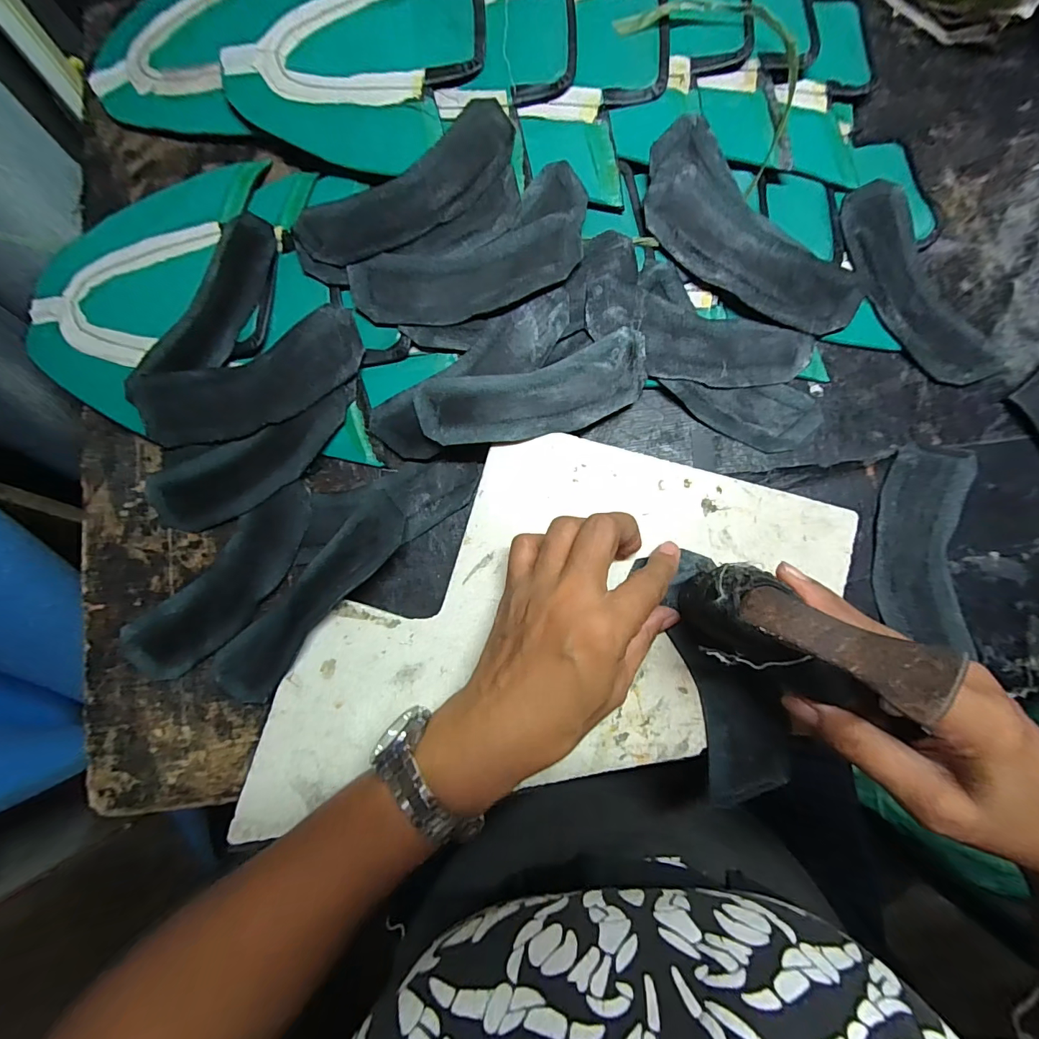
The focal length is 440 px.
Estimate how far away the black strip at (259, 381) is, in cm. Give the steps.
Endpoints: (143, 423), (362, 344)
Physical span ~ 15.3 cm
Span in pixels = sqrt((362 - 143)**2 + (423 - 344)**2) = 233 px
Depth = focal length * physical span / span in pixels = 440 * 15.3 / 233 = 28.9 cm
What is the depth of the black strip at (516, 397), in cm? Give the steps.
Endpoints: (420, 427), (644, 369)
Physical span ~ 14.8 cm
Span in pixels = sqrt((644 - 420)**2 + (427 - 369)**2) = 231 px
Depth = focal length * physical span / span in pixels = 440 * 14.8 / 231 = 28.2 cm
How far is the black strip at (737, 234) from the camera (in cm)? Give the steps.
Endpoints: (653, 144), (836, 332)
Physical span ~ 16.9 cm
Span in pixels = sqrt((836 - 653)**2 + (332 - 144)**2) = 262 px
Depth = focal length * physical span / span in pixels = 440 * 16.9 / 262 = 28.4 cm
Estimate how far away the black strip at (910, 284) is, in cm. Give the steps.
Endpoints: (854, 190), (967, 384)
Physical span ~ 14.9 cm
Span in pixels = sqrt((967 - 854)**2 + (384 - 190)**2) = 225 px
Depth = focal length * physical span / span in pixels = 440 * 14.9 / 225 = 29.1 cm
